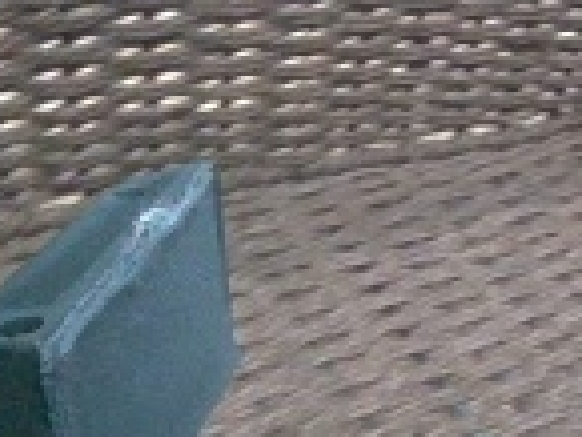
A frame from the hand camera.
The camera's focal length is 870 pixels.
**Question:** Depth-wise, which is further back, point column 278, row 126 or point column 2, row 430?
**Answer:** point column 278, row 126

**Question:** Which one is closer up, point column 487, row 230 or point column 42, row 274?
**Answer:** point column 42, row 274

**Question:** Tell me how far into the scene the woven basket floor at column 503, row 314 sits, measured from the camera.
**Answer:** 0.316 m

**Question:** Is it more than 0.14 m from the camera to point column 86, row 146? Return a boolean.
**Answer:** true

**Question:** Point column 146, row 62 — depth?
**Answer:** 0.299 m

